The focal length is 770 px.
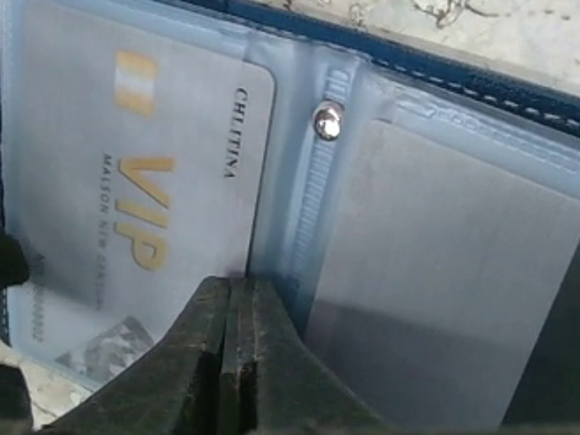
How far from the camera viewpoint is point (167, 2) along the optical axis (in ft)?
0.449

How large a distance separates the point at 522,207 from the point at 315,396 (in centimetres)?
4.8

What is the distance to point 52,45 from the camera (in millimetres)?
146

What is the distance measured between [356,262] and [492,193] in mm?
27

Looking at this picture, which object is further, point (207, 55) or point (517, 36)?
point (207, 55)

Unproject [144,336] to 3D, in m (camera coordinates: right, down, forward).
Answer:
(-0.031, 0.025, 0.164)

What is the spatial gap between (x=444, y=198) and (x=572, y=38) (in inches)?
1.19

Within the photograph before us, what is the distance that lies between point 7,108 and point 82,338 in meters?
0.054

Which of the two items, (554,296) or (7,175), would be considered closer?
(554,296)

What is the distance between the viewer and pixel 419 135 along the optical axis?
121 mm

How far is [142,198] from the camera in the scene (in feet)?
0.493

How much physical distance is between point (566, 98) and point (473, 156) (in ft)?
0.052

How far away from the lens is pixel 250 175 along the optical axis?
138 millimetres

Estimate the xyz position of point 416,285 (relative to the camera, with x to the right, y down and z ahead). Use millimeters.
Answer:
(21, 11, 128)

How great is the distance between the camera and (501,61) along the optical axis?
0.115m

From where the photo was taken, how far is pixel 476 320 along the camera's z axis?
125mm

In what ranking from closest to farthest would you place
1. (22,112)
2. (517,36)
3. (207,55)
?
(517,36), (207,55), (22,112)

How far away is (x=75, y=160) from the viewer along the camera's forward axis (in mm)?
154

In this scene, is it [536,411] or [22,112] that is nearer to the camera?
[536,411]

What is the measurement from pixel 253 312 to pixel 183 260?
0.035 meters

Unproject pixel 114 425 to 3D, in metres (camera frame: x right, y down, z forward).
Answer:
(-0.018, 0.021, 0.078)

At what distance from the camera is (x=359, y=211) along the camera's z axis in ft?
0.425

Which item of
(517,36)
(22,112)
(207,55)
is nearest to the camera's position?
(517,36)
